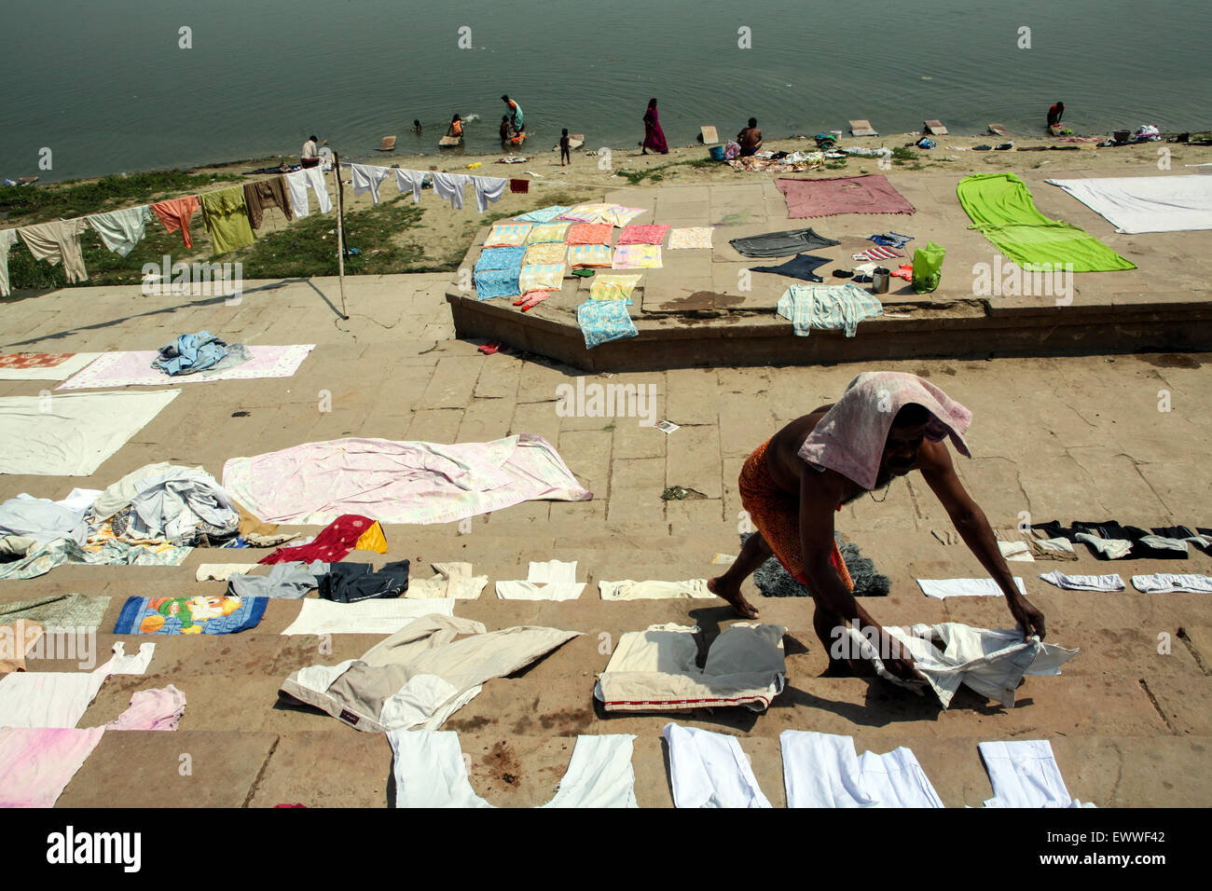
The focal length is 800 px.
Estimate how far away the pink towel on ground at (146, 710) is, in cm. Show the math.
Edge pixels: (105, 725), (178, 725)
True size ≈ 32.1 cm
Size in the image = 178 - 105 = 73 px
Depth = focal length × true size / size in the image = 800 × 32.1 / 73 = 351.8 cm
